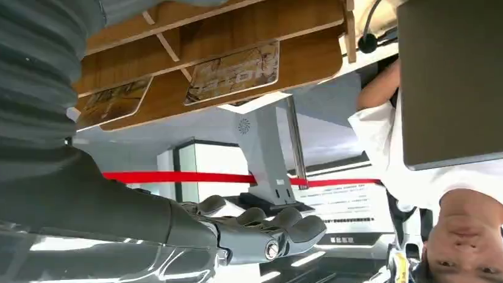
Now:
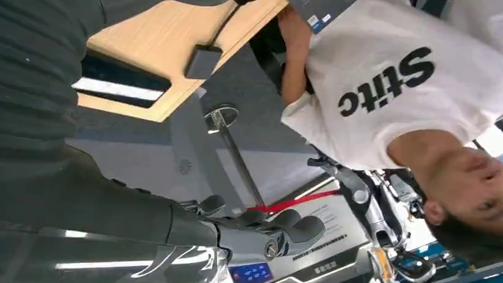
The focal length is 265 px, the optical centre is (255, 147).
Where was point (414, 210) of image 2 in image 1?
hidden
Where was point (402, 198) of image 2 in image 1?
hidden
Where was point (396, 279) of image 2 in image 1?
out of view
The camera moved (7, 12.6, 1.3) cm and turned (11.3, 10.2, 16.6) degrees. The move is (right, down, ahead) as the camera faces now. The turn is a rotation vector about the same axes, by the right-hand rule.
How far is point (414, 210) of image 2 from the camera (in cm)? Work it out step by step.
In image 1: hidden, so can't triangulate
Depth: about 381.0 cm
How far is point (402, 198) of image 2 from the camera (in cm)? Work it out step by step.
In image 1: hidden, so can't triangulate
Depth: about 376.0 cm
